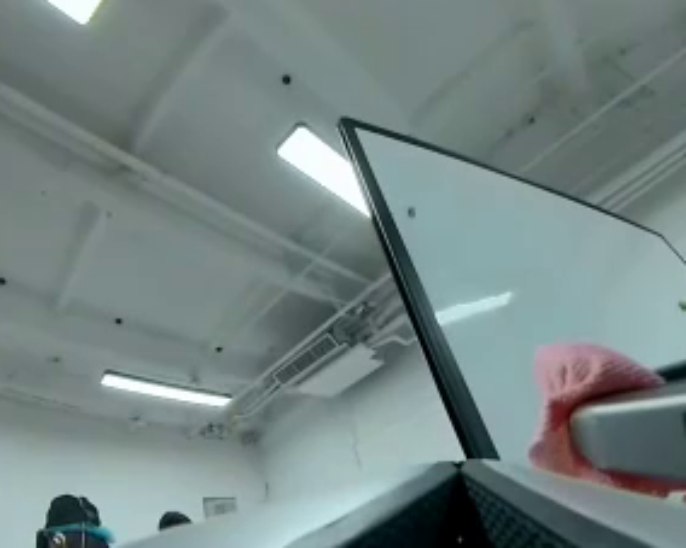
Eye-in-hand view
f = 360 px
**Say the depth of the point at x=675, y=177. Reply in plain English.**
Looks like 2.274m.

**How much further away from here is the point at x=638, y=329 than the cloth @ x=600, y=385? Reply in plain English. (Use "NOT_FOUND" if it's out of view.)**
Approximately 0.320m.

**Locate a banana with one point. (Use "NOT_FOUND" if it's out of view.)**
NOT_FOUND

